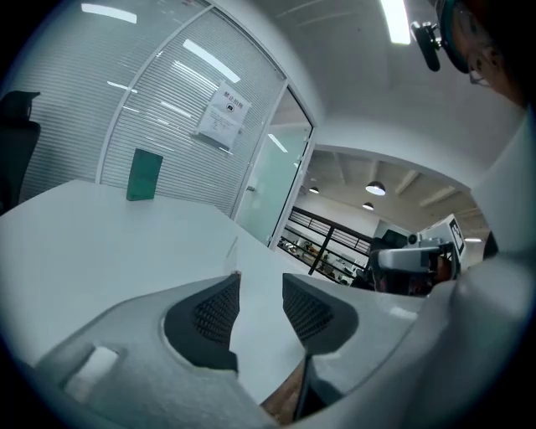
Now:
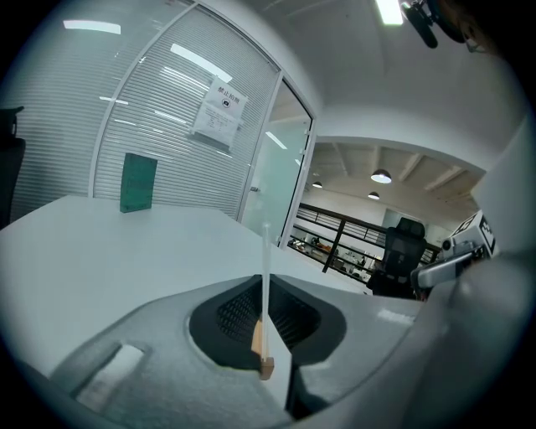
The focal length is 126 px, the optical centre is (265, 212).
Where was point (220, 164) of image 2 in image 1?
[220, 164]
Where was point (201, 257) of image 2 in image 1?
[195, 244]
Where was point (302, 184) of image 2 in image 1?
[297, 188]
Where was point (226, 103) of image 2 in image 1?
[230, 108]
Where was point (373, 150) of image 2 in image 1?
[371, 162]
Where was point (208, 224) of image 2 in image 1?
[203, 217]
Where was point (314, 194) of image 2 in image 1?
[310, 199]
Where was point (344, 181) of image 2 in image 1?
[341, 189]
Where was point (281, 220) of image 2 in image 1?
[273, 221]
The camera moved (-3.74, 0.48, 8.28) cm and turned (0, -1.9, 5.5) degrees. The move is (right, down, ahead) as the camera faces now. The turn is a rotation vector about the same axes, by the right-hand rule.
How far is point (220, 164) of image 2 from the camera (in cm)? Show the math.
Same point in image 1: (220, 164)
Lens distortion: small
With the camera's turn undone = (220, 164) rotated by (0, 1.9, -5.5) degrees = (220, 169)
Shift in y = 169 − 164 = 5 px, too small to triangulate
Depth ≈ 91.7 cm
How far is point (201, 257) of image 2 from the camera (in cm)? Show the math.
Same point in image 1: (195, 244)
Lens distortion: too large to triangulate
Depth ≈ 32.0 cm
